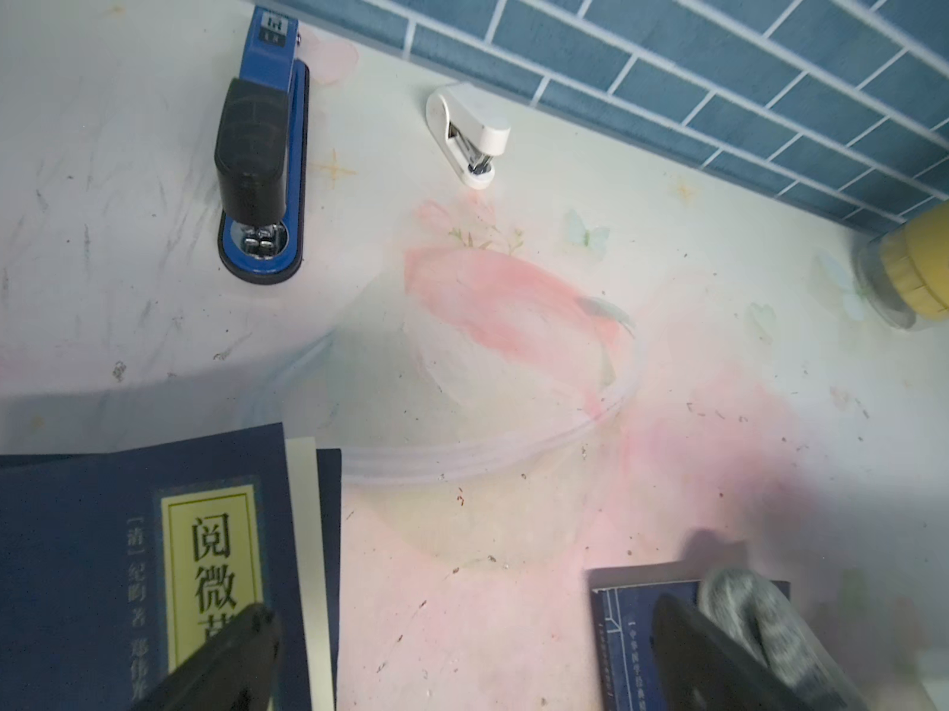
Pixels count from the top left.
Q1. Making a collage where they overlap and the real depth order is kept, which of the blue stapler @ (261, 134) or the small white stapler @ (467, 124) goes behind?
A1. the small white stapler

Q2. If each half of the frame held a separate inventory, which half's inventory, right or left, would be missing the grey cloth @ (744, 603)?
A2. left

Q3. Gust hitting the grey cloth @ (744, 603) on its centre-facing side: would it move left or right in the photo?
A3. right

Q4. Numbering the items starting from the image's left edge, which gets number 1, the blue stapler @ (261, 134) or the small white stapler @ (467, 124)?
A4. the blue stapler

Q5. After the wrist spins the camera half a turn around its viewing axis, where would the blue stapler @ (261, 134) be relative to the small white stapler @ (467, 124): left or right?
A5. right

